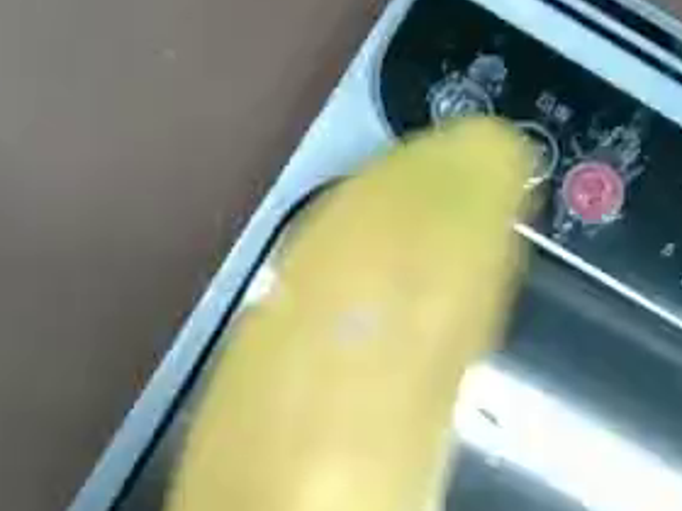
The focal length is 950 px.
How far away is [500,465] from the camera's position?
16.0 cm

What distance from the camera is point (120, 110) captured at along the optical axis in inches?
7.77

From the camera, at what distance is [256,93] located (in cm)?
20.0

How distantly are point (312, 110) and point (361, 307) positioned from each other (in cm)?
7.2

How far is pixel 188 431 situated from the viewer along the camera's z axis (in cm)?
15.8

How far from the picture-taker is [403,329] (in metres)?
0.139

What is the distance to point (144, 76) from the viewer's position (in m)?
0.199

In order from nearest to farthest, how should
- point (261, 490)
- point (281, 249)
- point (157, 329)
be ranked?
point (261, 490) → point (281, 249) → point (157, 329)

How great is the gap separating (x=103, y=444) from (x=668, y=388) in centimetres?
10.9

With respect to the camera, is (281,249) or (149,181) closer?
(281,249)

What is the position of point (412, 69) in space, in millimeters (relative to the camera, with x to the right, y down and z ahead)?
(13, -35, 177)

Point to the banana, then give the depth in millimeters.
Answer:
(334, 446), 133 millimeters

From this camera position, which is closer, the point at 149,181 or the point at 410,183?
the point at 410,183

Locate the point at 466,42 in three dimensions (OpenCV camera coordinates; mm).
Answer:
(23, -40, 179)

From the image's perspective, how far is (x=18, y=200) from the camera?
7.61 inches

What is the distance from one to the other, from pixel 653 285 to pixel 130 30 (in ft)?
0.387

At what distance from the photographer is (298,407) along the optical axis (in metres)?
0.134

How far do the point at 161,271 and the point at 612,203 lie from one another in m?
0.090
